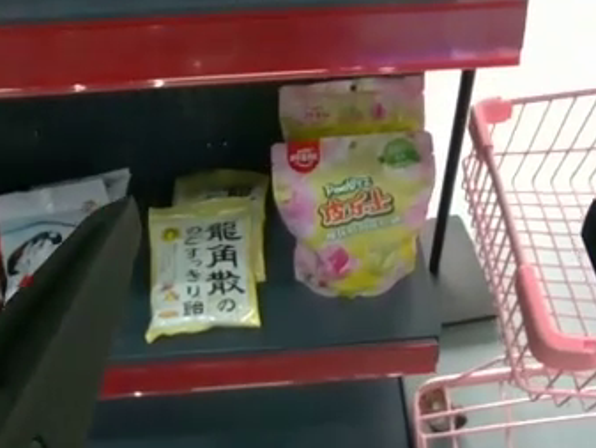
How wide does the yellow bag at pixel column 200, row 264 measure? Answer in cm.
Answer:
around 12.2 cm
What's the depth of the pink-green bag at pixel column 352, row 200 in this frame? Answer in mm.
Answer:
around 622 mm
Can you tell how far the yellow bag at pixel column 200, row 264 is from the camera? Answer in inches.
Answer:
around 28.5 in
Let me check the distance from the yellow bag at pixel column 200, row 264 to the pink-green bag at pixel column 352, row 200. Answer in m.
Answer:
around 0.221 m
